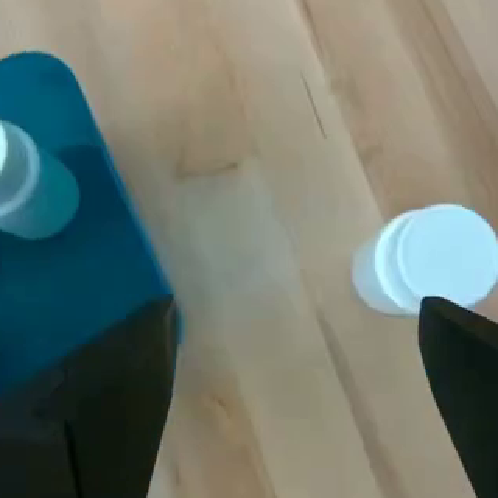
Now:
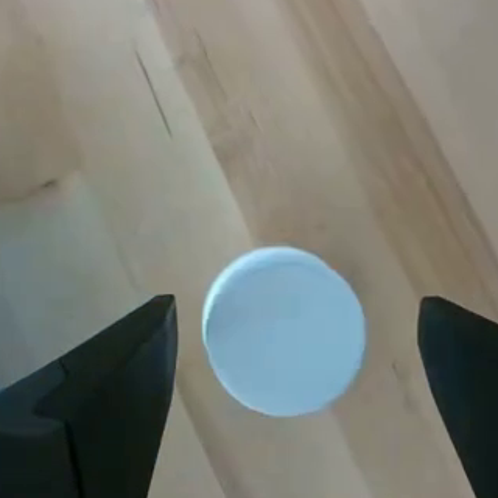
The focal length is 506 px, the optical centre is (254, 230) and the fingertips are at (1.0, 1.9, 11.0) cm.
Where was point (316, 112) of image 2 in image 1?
[433, 131]
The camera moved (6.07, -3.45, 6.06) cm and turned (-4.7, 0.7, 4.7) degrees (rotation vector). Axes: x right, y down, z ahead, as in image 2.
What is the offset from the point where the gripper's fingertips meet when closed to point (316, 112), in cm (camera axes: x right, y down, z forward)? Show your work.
Match in image 1: (433, 131)
Lens distortion: small
Without the rotation = (433, 131) rotated by (4.7, -0.7, -4.7) degrees = (419, 73)
Parallax in x = 419 - 316 = 103 px
Pixels from centre = 419 - 254 = 165 px
Depth = (focal length * move right - pixels from centre * move ahead) / parallax = (506 * 6.07 - 165 * 6.06) / 103 = (3071.42 - 999.9) / 103 = 2071.52 / 103 = 20.1 cm
Right of the camera = (x - centre x) * depth / focal length = (316 - 254) * 20.1 / 506 = 2.5 cm
Down from the camera = (y - centre y) * depth / focal length = (112 - 230) * 20.1 / 506 = -4.7 cm
From the fingertips = (right, down, depth) - fingertips = (2.5, -4.7, 20.1) - (1.0, 1.9, 11.0) = (1.5, -6.6, 9.1) cm
Is that point where the fingertips would close? no
